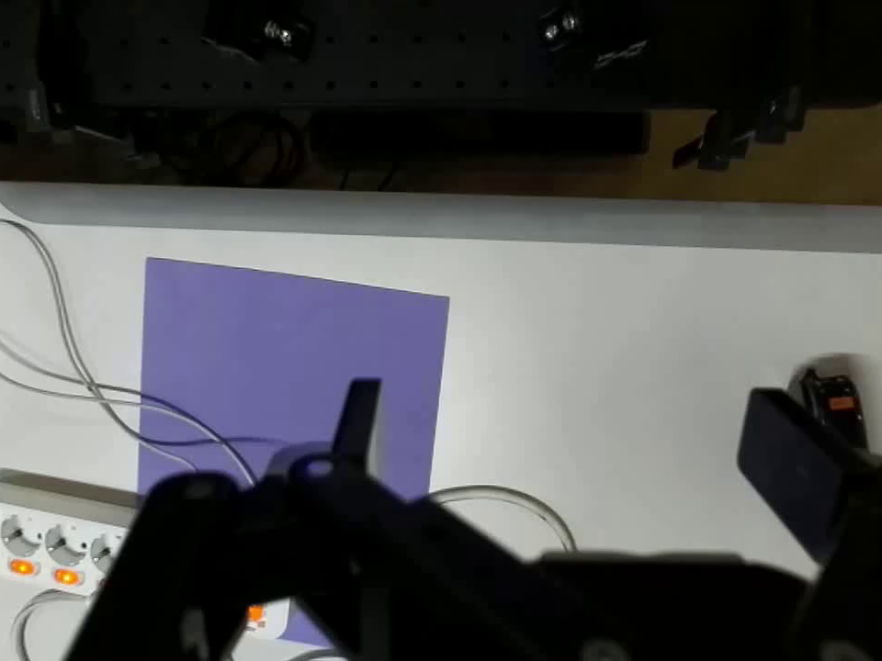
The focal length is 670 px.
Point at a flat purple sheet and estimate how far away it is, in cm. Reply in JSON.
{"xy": [289, 341], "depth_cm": 56.8}
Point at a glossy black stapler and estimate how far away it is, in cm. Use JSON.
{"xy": [841, 403], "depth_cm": 48.4}
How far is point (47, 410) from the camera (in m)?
0.598
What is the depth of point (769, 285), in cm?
51.8
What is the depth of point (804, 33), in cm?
42.3
